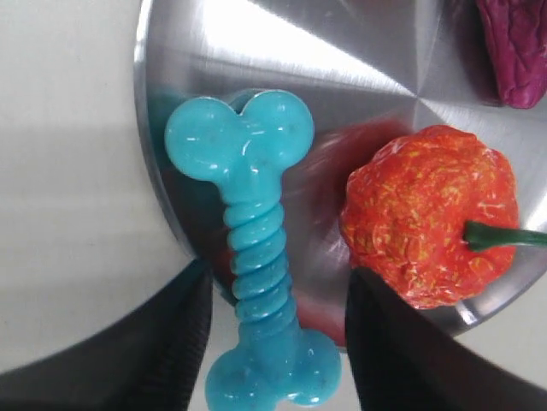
When adding a border on one side to centre the green stem at (491,236), which side gets the border, left or right?
[1] left
[2] right

[2]

If the turquoise bone at (256,248) got shoved toward the green stem at (491,236), would it move to the right from the camera's view?
[1] yes
[2] no

[1]

